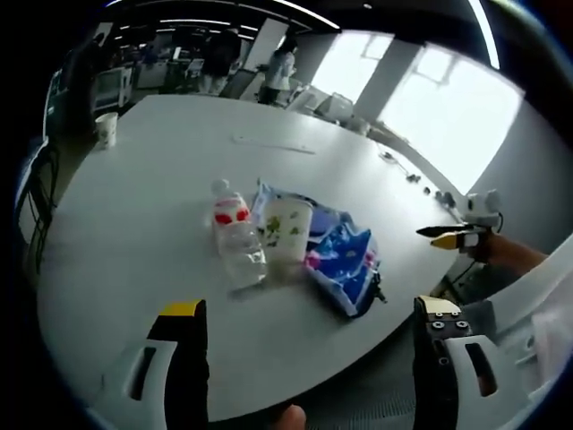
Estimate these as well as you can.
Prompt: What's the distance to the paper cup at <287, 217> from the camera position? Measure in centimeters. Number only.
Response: 24.8

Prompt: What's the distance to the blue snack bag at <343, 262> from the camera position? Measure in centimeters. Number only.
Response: 27.2

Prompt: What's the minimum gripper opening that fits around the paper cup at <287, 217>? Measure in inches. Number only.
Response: 2.4

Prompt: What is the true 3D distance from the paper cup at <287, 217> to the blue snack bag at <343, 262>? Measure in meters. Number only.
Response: 0.105

